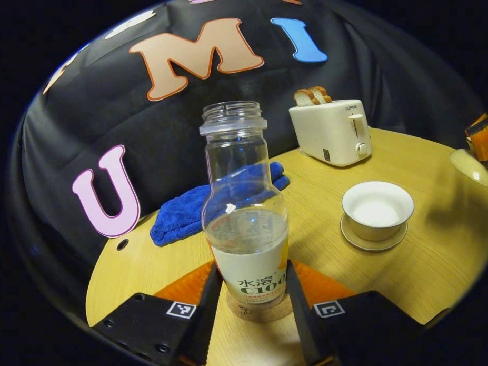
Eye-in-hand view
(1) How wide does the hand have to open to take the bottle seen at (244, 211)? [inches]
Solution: I'd put it at 1.9 inches.
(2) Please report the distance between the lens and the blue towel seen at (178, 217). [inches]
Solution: I'd say 12.3 inches.
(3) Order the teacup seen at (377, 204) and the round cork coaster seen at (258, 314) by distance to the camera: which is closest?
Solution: It's the round cork coaster.
